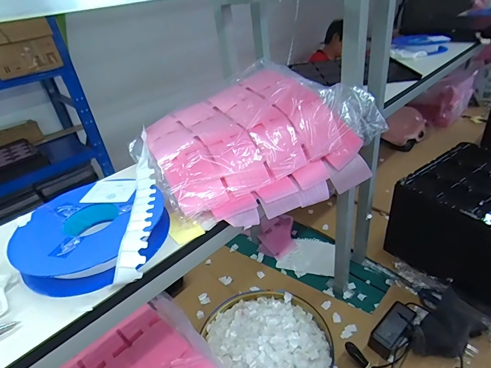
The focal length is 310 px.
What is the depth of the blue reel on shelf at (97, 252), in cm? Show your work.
Opposite edges: (20, 274), (162, 194)
Real size ≈ 23.8 cm
Apparent size = sqrt((162 - 20)^2 + (274 - 194)^2) = 163 px
Distance = focal length * real size / apparent size = 310 * 23.8 / 163 = 45.3 cm
